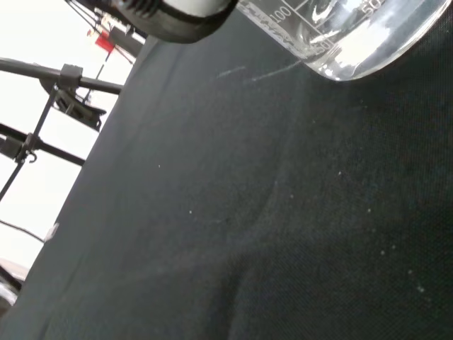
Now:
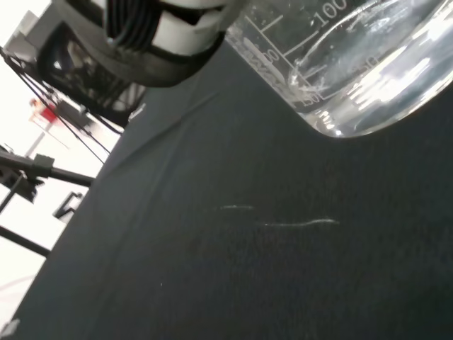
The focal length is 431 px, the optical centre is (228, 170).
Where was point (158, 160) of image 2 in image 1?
[172, 49]
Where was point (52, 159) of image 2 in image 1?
[80, 68]
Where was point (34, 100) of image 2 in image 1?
[89, 31]
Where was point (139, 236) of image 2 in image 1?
[149, 125]
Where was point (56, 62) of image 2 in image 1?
out of view
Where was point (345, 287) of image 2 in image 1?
[321, 120]
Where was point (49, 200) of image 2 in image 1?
hidden
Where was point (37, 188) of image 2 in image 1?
[100, 116]
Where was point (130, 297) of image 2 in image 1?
[136, 182]
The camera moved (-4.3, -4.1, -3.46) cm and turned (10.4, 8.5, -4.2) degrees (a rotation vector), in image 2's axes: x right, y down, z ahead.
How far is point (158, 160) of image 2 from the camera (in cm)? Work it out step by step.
In image 1: (172, 49)
Lens distortion: small
Corrected for the turn = (172, 49) rotated by (-10.4, -8.5, 4.2) degrees = (114, 122)
Parallax in x = 114 − 158 = -44 px
Pixels from centre = 114 − 228 = -114 px
Depth = (focal length × move right − pixels from centre × move ahead) ÷ parallax = (431 × (-4.3) − (-114) × (-3.46)) ÷ (-44) = (-1853.3 − 394.44) ÷ (-44) = -2247.74 ÷ (-44) = 51.1 cm
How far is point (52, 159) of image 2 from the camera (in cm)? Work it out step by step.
In image 1: (80, 68)
Lens distortion: small
Corrected for the turn = (80, 68) rotated by (-10.4, -8.5, 4.2) degrees = (15, 131)
Parallax in x = 15 − 52 = -37 px
Pixels from centre = 15 − 228 = -213 px
Depth = (focal length × move right − pixels from centre × move ahead) ÷ parallax = (431 × (-4.3) − (-213) × (-3.46)) ÷ (-37) = (-1853.3 − 736.98) ÷ (-37) = -2590.28 ÷ (-37) = 70.0 cm
